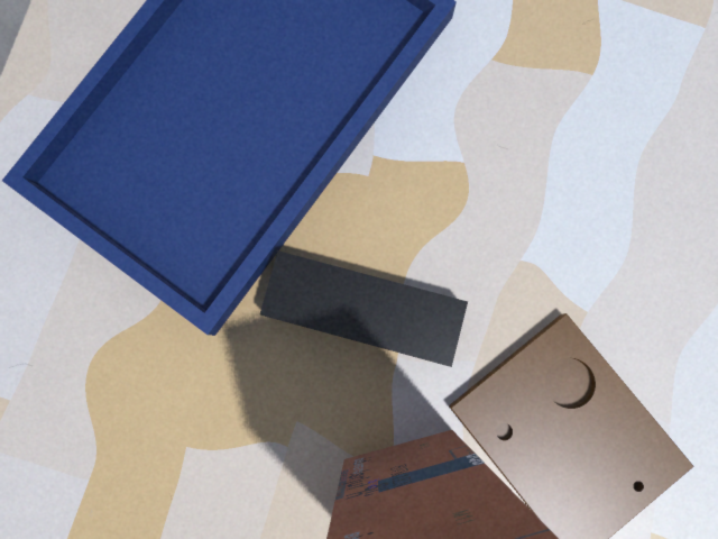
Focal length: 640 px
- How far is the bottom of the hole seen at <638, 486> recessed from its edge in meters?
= 0.007
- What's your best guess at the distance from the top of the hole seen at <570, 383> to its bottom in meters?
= 0.006
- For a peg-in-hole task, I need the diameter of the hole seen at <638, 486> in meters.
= 0.005
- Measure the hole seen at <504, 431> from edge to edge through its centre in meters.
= 0.009
